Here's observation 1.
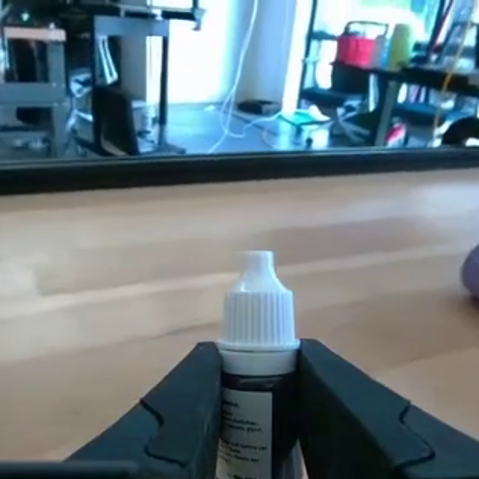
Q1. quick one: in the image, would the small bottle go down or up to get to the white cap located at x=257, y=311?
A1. up

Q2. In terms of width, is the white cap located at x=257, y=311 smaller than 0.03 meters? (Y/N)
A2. Y

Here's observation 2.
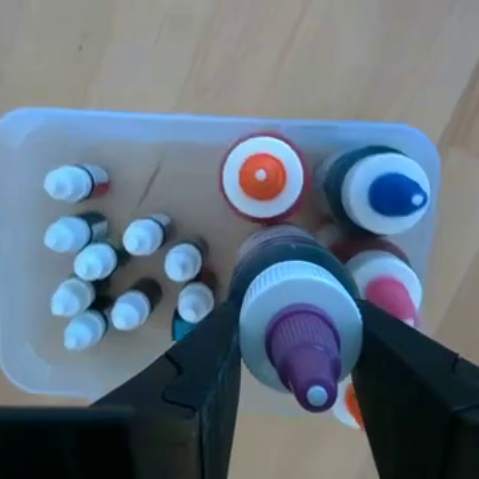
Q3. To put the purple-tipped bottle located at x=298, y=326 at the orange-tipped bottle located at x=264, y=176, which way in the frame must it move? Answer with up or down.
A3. up

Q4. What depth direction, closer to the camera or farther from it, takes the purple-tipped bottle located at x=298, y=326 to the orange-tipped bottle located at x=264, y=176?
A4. farther

